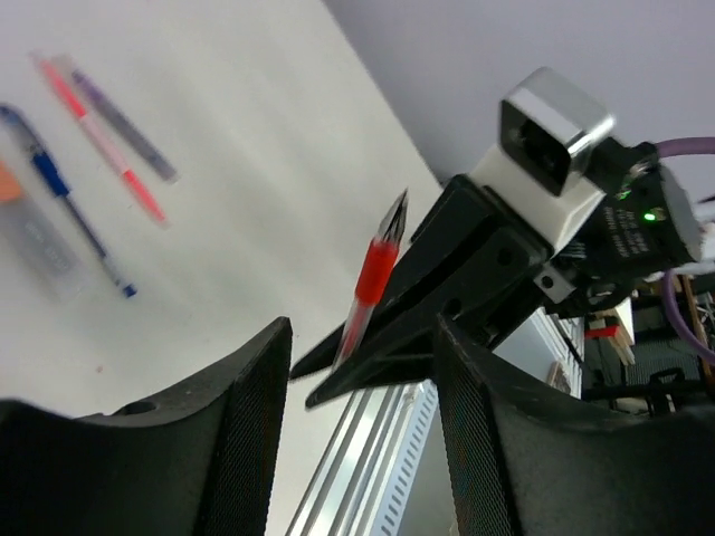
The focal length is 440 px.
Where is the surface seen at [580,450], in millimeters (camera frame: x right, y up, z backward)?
(23, -19, -46)

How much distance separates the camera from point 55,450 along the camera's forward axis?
0.139 ft

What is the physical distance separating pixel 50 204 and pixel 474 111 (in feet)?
2.038

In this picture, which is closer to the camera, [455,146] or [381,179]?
[381,179]

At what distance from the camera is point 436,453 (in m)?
0.553

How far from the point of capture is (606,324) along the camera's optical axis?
113.2 cm

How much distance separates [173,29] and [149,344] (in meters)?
0.303

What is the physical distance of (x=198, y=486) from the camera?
68 mm

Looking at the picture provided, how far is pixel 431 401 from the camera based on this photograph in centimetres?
57.3

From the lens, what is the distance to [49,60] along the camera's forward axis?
0.325 metres

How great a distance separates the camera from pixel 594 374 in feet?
12.598

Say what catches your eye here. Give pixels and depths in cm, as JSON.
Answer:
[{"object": "blue pen", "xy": [67, 201], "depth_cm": 30.7}, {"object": "salmon pen", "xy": [103, 144], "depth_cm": 33.7}, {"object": "grey pen", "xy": [125, 125], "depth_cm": 34.9}]

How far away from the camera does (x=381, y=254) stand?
14.6cm

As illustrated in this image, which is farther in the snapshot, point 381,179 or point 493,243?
point 381,179

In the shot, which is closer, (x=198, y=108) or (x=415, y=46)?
(x=198, y=108)

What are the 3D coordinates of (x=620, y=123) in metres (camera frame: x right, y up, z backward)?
(0.389, 0.222, -0.656)

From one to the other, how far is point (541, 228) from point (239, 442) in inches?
6.78

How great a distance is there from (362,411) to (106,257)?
29.5 cm
